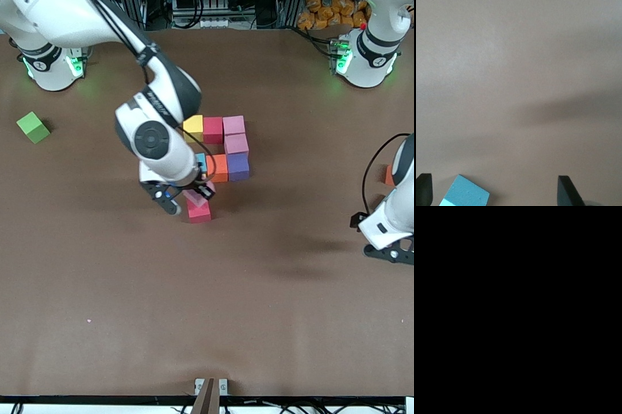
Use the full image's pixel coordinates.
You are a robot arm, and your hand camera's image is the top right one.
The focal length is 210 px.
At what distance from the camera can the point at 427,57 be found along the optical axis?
29.3 centimetres

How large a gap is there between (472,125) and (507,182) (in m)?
0.104

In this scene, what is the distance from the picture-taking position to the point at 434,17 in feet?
0.916

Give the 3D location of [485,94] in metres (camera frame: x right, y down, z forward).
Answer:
(-0.047, -0.012, 0.299)

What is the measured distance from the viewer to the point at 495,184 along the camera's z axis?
33.2 centimetres

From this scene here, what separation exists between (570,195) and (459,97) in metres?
0.222

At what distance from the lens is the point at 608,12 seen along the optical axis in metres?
0.263

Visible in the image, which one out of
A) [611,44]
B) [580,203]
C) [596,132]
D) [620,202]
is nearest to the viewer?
[580,203]

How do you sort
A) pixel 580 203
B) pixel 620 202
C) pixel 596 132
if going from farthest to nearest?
pixel 620 202, pixel 596 132, pixel 580 203

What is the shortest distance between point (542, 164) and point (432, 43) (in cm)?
23.4

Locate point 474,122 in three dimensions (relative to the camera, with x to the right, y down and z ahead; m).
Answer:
(-0.065, 0.028, 0.311)

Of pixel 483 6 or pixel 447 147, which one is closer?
pixel 483 6

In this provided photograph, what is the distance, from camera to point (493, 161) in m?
0.323

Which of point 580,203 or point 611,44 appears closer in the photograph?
point 580,203

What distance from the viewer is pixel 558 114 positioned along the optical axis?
298 mm

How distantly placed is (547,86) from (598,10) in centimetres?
11.0

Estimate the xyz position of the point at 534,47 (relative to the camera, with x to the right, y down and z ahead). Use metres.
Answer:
(0.019, -0.072, 0.279)

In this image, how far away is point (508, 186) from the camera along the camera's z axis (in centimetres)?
33.1

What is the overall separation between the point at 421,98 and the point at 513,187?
195 millimetres

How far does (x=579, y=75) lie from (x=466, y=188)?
0.761 ft

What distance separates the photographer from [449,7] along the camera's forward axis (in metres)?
0.275

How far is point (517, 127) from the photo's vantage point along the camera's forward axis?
1.007ft
